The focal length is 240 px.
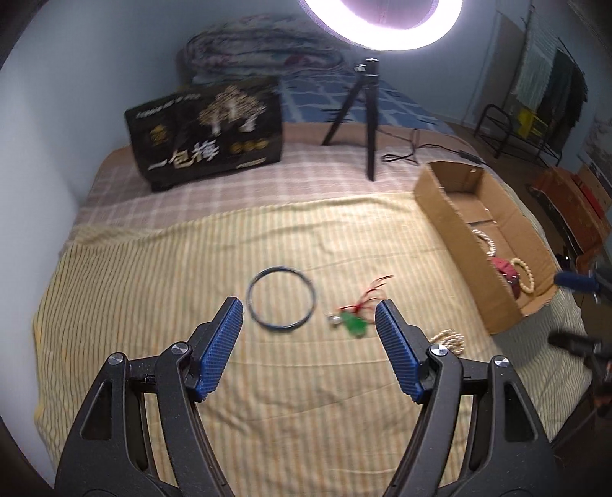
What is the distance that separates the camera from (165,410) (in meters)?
0.041

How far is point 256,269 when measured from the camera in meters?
0.252

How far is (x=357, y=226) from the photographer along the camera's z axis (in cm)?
29.9

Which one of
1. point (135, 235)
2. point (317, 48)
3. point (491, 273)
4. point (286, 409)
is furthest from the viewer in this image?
point (317, 48)

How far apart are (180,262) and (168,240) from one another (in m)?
0.040

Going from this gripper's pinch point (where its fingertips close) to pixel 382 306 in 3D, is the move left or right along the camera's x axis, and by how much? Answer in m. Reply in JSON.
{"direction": "right", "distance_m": 0.037}

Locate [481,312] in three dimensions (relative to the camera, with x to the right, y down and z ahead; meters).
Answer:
(0.218, 0.088, 0.225)

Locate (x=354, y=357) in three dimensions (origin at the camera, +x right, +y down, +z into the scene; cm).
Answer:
(4.5, 11.0, 20.1)

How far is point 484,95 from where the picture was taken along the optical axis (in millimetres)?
1371

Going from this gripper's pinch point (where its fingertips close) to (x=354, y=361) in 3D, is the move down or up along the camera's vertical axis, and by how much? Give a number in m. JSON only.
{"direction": "down", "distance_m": 0.078}

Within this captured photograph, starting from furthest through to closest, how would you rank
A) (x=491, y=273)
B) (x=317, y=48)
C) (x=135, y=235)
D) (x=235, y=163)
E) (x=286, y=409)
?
(x=317, y=48)
(x=235, y=163)
(x=135, y=235)
(x=491, y=273)
(x=286, y=409)

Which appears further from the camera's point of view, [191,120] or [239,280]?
[191,120]

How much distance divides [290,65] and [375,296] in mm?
1033

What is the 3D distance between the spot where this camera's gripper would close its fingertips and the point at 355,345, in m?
0.112

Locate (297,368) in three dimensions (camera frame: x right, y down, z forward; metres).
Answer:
(-0.009, 0.116, 0.192)

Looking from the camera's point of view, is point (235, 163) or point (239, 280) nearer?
point (239, 280)

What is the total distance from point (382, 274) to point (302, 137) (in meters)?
0.322

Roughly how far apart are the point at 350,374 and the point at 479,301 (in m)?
0.184

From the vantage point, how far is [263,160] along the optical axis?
14.37 inches

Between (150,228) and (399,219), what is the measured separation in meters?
0.349

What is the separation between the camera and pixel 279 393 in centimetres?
17.6

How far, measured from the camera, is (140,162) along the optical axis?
0.273m

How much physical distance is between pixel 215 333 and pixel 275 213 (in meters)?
0.232

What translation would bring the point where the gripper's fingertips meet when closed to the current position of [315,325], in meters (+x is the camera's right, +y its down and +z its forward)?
(0.009, 0.047, 0.089)

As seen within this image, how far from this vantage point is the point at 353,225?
0.300 metres

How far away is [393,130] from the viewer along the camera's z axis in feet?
1.676

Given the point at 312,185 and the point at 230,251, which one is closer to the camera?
the point at 230,251
